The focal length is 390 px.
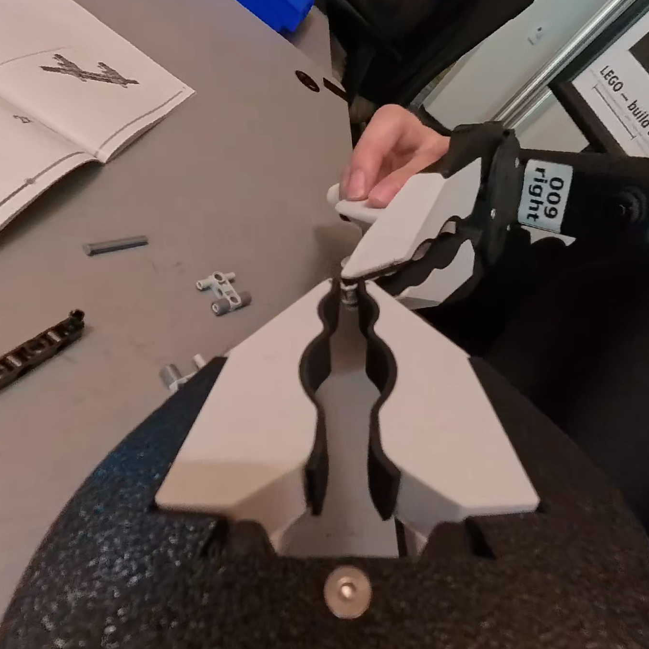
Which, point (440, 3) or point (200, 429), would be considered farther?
point (440, 3)

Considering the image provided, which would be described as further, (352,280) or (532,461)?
(352,280)

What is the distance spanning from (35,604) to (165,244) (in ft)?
0.656

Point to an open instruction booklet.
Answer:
[15,104]

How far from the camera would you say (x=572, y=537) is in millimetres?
57

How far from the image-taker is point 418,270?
0.175 m

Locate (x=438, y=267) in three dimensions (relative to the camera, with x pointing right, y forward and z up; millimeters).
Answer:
(56, 182, 27)

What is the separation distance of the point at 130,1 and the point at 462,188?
0.350 metres

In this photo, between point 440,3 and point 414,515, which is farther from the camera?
point 440,3

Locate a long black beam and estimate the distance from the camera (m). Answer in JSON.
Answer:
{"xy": [7, 366], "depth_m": 0.152}

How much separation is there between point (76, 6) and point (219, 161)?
0.483ft

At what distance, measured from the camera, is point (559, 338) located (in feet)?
0.839

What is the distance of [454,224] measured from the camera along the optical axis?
22.0 centimetres

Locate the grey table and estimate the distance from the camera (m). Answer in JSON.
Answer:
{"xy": [189, 164], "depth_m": 0.276}

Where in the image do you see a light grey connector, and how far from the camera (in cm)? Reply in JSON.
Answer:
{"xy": [224, 288], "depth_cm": 22.8}

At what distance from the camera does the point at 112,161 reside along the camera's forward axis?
23.8cm

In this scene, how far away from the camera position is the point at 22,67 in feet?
0.749

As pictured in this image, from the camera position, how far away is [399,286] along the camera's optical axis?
0.535 ft

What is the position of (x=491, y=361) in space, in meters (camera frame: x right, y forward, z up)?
(0.133, 0.294, -0.029)

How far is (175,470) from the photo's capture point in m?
0.072

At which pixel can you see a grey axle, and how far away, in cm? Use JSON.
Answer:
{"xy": [116, 245], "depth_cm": 20.6}

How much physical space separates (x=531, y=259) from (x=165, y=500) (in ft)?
1.099
